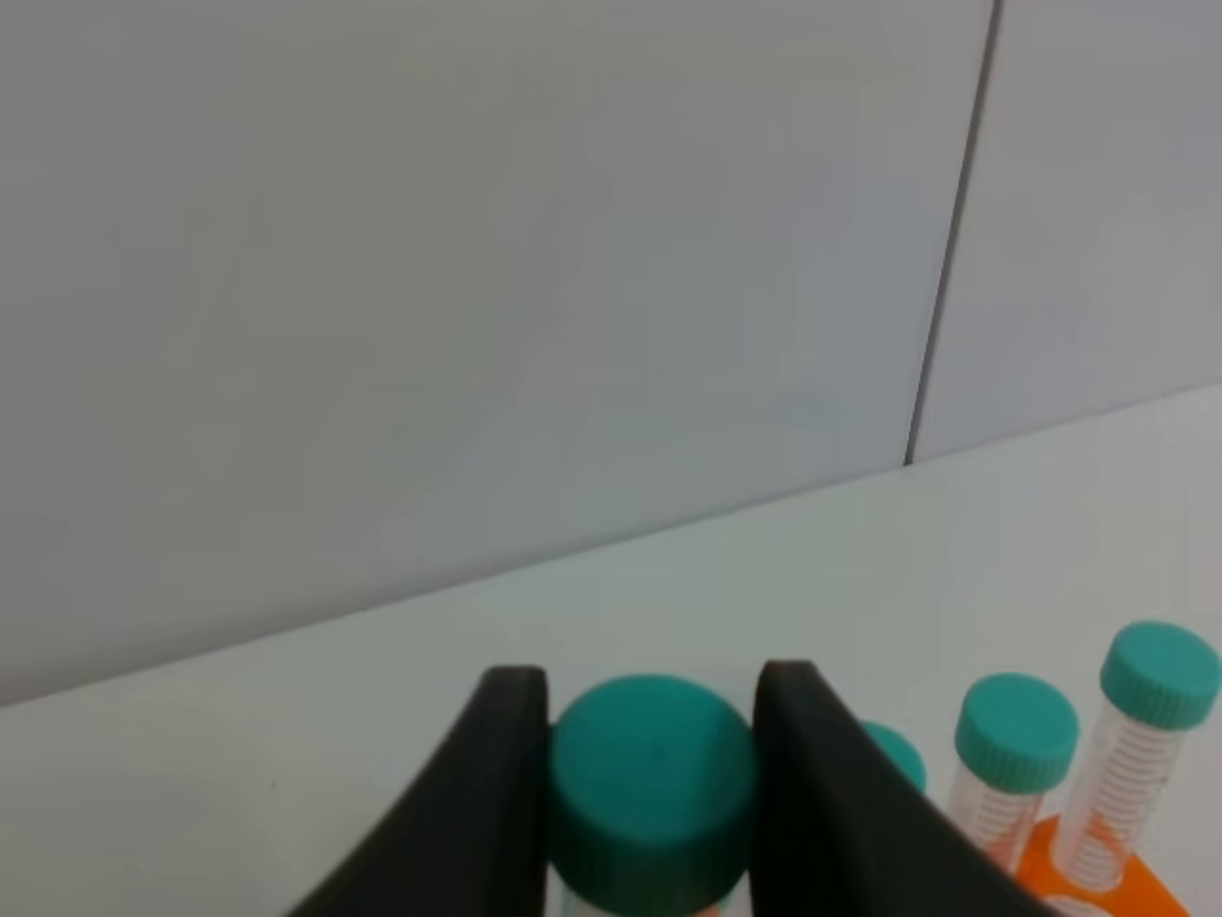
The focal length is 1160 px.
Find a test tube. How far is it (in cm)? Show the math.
Position in the image: (650, 805)
Edge pixels: (550, 795), (755, 795)
Size in pixels = 755 - 550 = 205 px
Actual size ≈ 1.8 cm
Distance = focal length · actual size / size in pixels = 1160 · 1.8 / 205 = 10.2 cm
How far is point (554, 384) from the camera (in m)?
0.380
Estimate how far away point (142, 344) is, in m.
0.312
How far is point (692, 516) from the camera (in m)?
0.443
